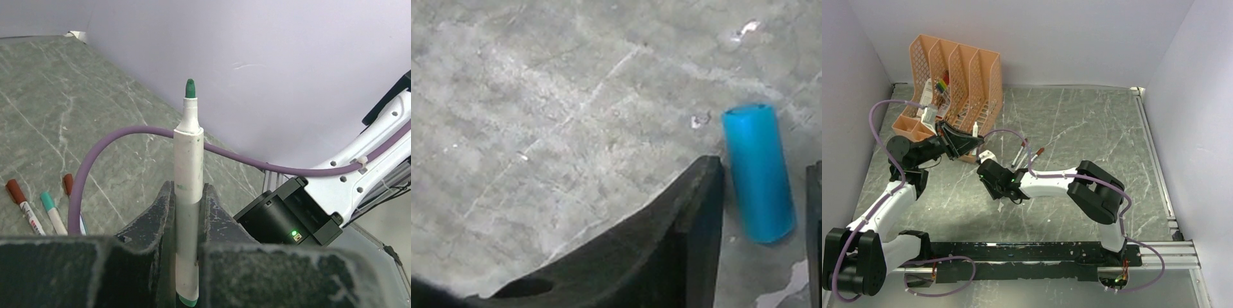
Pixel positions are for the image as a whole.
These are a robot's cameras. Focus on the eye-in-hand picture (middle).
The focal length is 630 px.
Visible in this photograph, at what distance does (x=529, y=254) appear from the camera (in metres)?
0.174

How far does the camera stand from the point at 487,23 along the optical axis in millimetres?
160

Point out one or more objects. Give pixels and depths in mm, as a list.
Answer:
- teal-blue pen cap [760,172]: 143 mm

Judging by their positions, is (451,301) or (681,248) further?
(681,248)

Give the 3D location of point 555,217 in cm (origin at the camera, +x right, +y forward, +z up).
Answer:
(-1.4, 16.9, -1.5)

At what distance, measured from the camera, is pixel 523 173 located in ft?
0.551

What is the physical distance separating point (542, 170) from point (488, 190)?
0.015 meters

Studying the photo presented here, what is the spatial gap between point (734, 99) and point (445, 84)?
70 mm

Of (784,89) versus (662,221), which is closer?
(662,221)

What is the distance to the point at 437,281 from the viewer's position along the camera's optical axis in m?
0.183

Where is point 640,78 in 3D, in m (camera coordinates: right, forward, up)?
(0.006, 0.152, 0.018)

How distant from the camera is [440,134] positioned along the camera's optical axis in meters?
0.171

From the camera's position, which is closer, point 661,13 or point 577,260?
point 577,260

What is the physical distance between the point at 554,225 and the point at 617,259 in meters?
0.080

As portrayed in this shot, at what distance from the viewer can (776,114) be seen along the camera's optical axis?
0.477ft

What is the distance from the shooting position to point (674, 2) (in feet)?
0.476

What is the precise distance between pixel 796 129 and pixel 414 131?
94 millimetres

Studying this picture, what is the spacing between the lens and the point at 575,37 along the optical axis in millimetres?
154
